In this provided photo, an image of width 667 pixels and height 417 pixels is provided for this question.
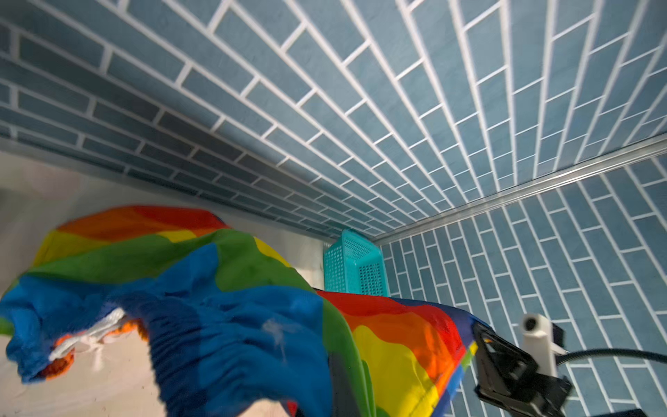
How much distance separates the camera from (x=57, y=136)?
33.9cm

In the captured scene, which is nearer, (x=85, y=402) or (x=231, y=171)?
(x=85, y=402)

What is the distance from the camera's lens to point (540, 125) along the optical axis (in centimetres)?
44.6

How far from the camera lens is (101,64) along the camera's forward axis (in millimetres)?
263

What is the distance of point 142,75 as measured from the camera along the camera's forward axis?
28.1cm

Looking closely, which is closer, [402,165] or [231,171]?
[231,171]

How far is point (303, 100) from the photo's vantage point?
333mm

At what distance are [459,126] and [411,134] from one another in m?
0.09

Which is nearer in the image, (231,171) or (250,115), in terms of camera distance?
(250,115)

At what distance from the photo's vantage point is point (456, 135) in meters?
0.44

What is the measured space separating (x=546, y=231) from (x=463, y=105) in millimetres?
504

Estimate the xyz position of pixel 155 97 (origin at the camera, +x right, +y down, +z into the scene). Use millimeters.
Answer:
(-220, -158, 305)

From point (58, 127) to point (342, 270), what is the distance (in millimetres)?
613

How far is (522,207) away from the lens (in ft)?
2.24

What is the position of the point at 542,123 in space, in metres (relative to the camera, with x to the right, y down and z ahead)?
(0.409, -0.181, 0.438)

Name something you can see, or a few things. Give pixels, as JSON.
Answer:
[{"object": "rainbow cloth", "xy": [245, 325]}]

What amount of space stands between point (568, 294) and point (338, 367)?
801 millimetres

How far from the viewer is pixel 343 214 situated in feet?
2.32
